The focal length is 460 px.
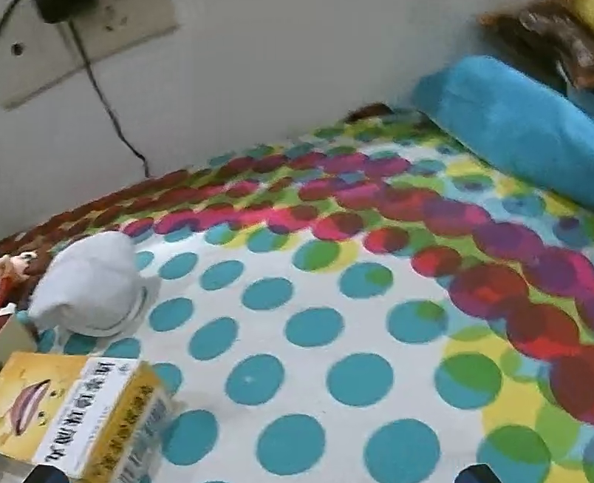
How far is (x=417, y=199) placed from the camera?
0.812ft

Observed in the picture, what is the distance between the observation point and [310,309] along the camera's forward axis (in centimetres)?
19.7

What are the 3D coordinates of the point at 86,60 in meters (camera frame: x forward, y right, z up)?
(0.322, -0.163, 0.156)

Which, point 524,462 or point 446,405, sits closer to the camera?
point 524,462

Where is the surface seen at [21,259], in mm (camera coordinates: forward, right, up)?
(253, -175, -4)

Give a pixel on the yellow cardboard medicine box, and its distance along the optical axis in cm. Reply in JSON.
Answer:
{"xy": [71, 419], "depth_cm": 13.8}

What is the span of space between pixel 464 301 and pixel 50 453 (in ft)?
0.555

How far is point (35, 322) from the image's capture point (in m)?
0.203

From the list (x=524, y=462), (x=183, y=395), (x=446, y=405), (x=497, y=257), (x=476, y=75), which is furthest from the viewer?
(x=476, y=75)

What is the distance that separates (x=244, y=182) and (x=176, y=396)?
180 millimetres

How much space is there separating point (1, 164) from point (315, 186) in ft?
0.993

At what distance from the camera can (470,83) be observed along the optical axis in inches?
10.31

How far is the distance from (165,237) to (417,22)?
0.833 ft

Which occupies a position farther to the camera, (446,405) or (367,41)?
(367,41)

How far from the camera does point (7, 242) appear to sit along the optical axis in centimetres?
38.6

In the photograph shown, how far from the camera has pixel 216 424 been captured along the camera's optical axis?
0.158 m

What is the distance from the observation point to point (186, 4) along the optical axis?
310mm

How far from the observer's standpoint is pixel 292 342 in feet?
0.602
